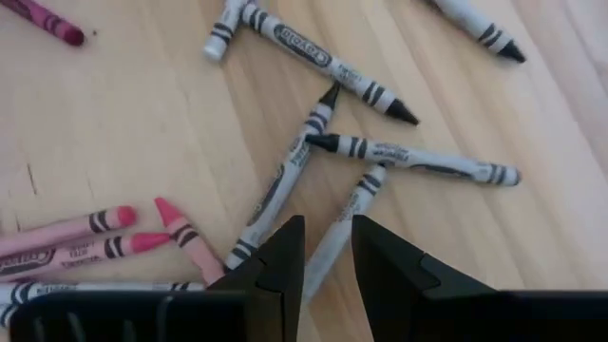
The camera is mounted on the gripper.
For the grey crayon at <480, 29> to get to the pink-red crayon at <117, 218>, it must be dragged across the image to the left.
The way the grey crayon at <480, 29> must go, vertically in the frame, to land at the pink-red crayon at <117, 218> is down.
